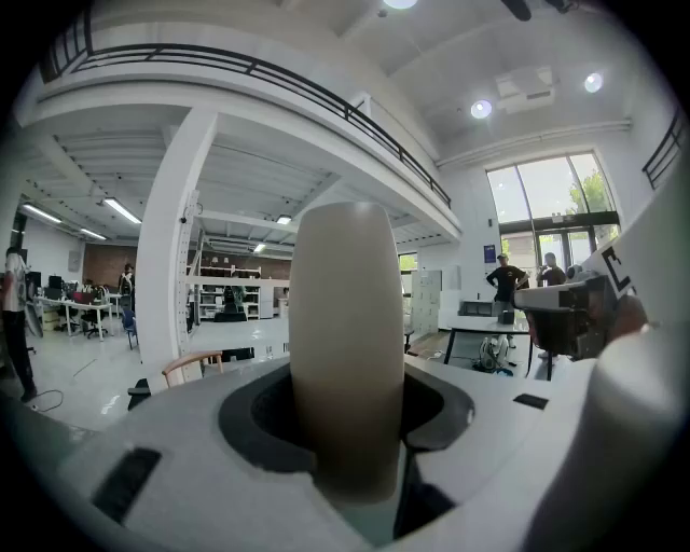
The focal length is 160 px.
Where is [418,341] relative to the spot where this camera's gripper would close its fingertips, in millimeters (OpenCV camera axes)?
(1700, 1439, 3216)

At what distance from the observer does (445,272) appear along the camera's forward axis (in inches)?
162.55

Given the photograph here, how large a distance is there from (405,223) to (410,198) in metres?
1.193

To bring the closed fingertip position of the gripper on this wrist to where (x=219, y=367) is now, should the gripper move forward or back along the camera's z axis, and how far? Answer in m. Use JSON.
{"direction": "forward", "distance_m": 0.709}

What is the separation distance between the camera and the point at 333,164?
1.481 m

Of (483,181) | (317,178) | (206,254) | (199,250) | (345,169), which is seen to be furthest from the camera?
(206,254)

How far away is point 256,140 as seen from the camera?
3.501 ft

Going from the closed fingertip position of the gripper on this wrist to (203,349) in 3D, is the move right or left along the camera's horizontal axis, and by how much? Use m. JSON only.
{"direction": "left", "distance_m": 0.875}

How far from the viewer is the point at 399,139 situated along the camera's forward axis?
287.9 centimetres

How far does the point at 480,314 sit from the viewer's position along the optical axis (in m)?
3.379

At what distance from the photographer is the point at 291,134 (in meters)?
1.072

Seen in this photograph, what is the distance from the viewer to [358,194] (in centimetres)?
254.2

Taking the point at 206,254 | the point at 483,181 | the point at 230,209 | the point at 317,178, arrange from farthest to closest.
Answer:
the point at 206,254 → the point at 483,181 → the point at 230,209 → the point at 317,178

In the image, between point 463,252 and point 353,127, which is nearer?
point 353,127

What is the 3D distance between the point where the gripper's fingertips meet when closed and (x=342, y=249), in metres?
0.074

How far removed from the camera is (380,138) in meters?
2.144

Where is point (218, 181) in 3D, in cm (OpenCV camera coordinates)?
(-182.3, -137.2, 184.7)

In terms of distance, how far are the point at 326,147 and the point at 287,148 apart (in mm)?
357

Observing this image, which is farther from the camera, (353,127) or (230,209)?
(230,209)

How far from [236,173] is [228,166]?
0.163 metres

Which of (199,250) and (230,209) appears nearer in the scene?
(199,250)

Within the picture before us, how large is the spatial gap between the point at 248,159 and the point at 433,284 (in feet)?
16.009

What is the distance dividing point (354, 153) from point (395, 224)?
228.8 centimetres

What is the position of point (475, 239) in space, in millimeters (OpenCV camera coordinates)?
(3593, -953, 3638)

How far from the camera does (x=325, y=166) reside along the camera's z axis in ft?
4.953

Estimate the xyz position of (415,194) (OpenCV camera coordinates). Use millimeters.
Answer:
(1150, -1277, 2302)

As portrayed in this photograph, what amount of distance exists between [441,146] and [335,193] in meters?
4.434
